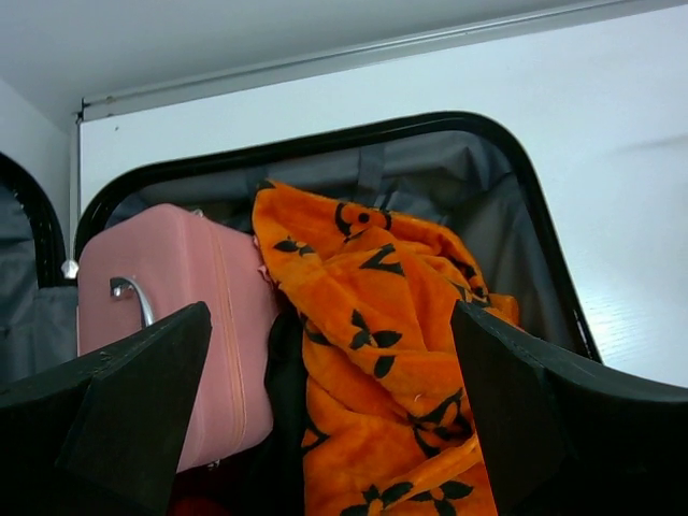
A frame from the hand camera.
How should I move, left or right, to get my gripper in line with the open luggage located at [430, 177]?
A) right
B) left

A) right

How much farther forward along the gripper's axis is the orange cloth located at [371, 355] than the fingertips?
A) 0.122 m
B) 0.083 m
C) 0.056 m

C) 0.056 m

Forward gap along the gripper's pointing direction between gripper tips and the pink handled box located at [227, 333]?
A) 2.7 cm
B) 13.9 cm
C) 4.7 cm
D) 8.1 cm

D) 8.1 cm

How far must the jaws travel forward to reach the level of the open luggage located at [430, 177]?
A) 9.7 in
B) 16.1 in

A) 9.7 in

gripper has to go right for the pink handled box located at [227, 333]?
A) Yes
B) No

B) No

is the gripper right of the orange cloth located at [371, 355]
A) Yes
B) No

B) No

